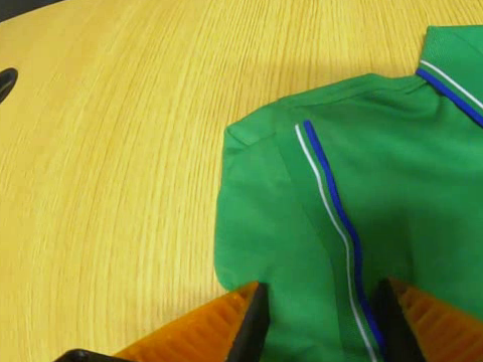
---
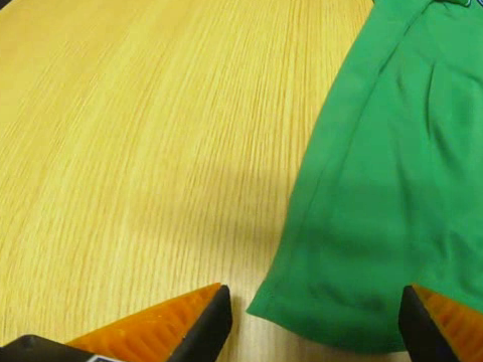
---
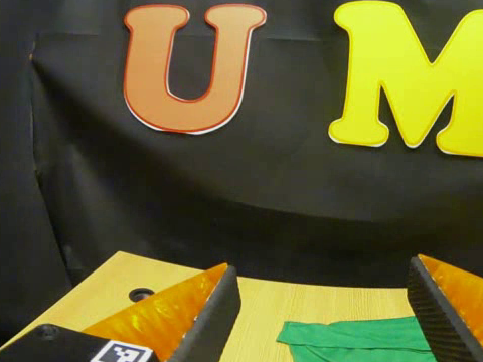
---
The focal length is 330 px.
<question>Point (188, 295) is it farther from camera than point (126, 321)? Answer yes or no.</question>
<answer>Yes</answer>
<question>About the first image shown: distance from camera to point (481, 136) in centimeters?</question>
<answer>12.5 centimeters</answer>
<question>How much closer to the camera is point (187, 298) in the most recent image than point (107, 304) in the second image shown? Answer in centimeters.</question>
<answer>2.5 centimeters</answer>
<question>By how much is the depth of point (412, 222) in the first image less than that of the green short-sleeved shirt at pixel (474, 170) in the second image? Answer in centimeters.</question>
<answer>2.0 centimeters</answer>
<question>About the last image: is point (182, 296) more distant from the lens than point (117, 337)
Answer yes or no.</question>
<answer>Yes</answer>
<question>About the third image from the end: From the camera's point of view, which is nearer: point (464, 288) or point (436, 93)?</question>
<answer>Point (464, 288)</answer>
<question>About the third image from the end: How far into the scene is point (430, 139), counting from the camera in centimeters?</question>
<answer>13.4 centimeters</answer>
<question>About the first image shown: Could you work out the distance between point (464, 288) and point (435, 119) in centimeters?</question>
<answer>9.7 centimeters</answer>
